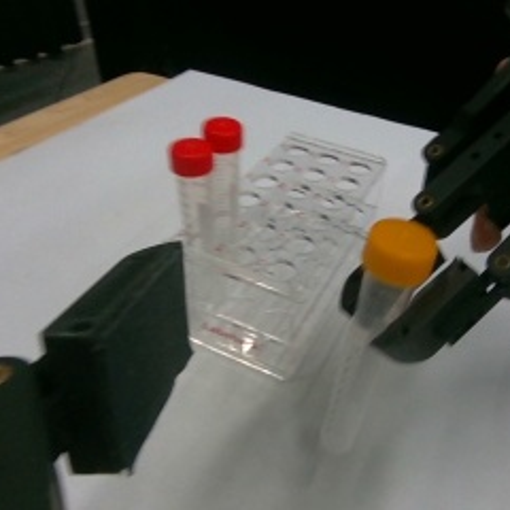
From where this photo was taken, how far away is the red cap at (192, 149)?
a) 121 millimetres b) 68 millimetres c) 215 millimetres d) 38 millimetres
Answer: c
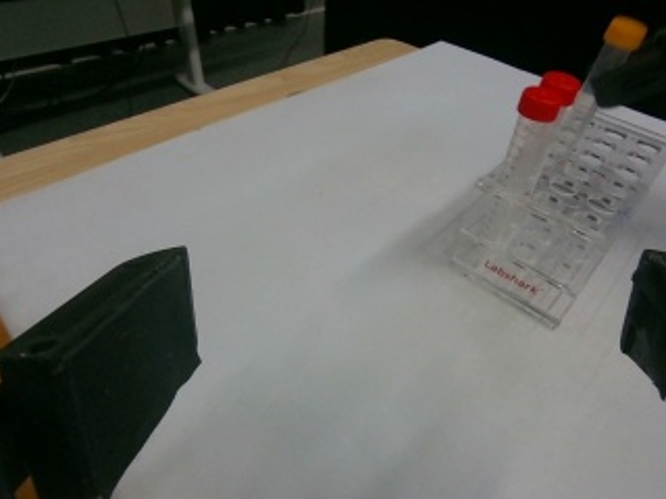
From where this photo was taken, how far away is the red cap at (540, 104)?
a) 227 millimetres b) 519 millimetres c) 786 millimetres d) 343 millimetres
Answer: a
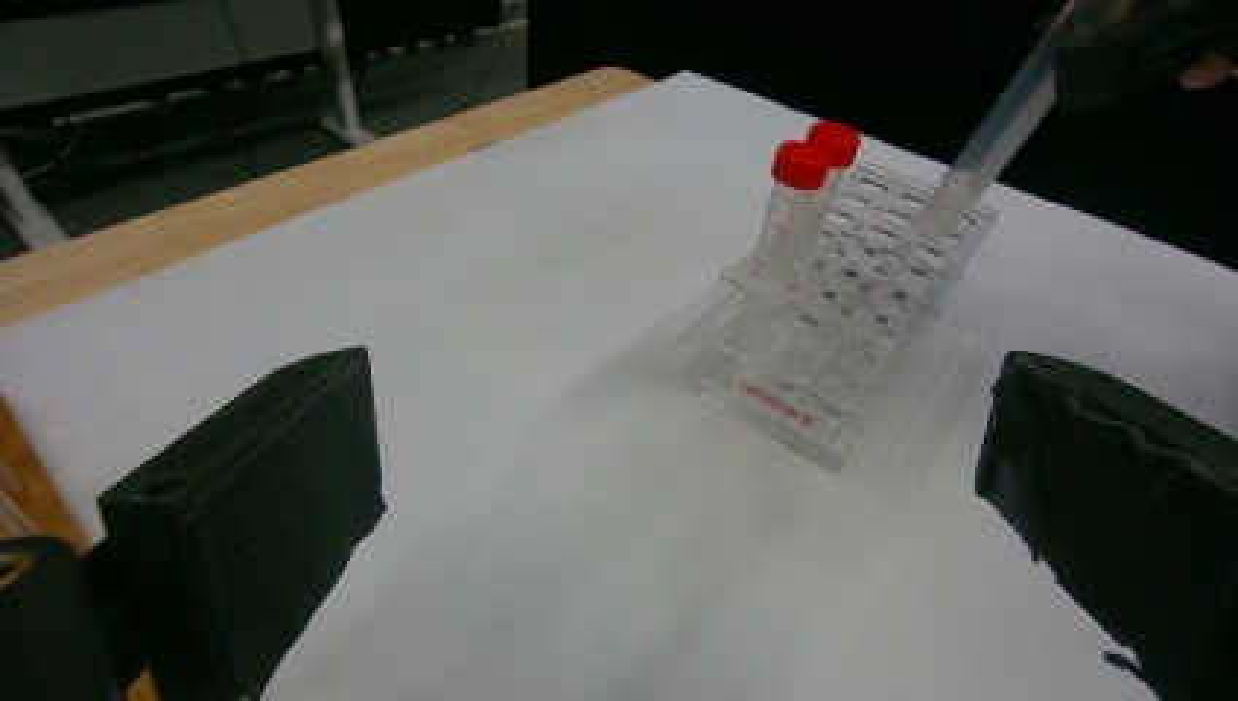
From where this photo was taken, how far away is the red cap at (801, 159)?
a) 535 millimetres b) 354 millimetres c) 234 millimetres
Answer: c
